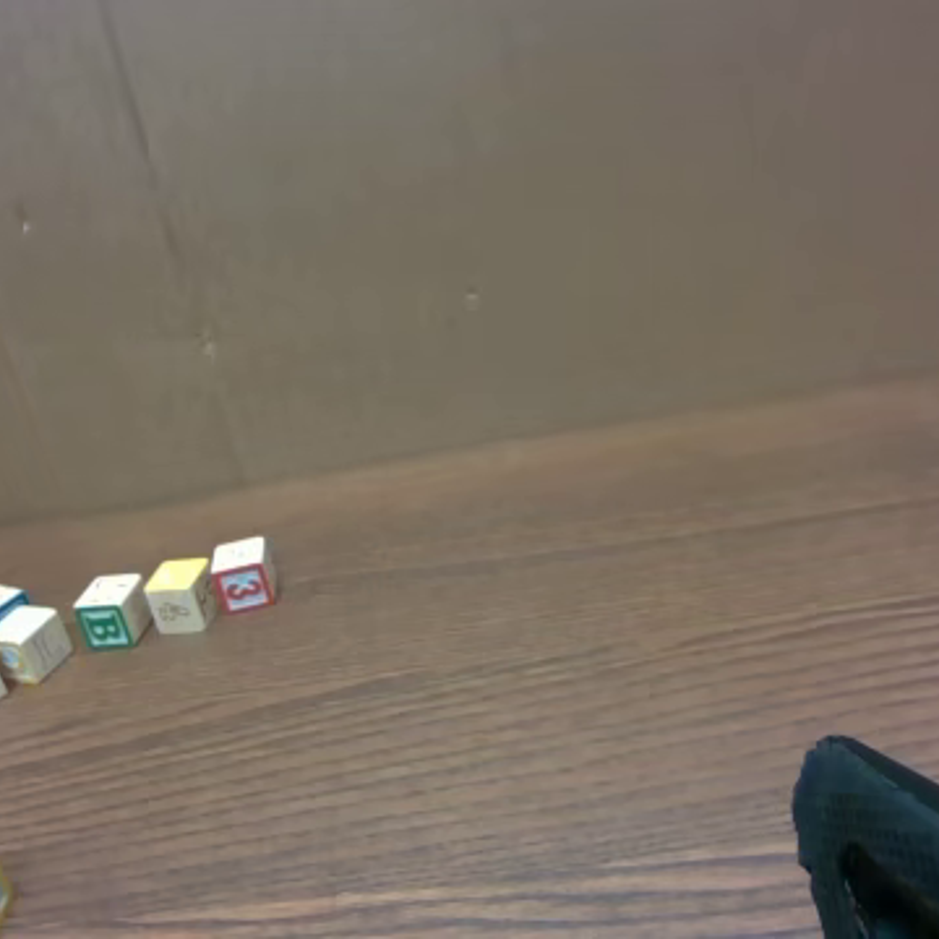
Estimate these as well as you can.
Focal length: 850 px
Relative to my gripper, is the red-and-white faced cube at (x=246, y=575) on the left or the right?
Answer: Left.
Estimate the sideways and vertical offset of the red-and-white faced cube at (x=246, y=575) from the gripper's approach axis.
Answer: Left 8.5 centimeters; down 18.4 centimeters.
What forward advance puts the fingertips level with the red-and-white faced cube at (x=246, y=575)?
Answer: 33.9 centimeters.
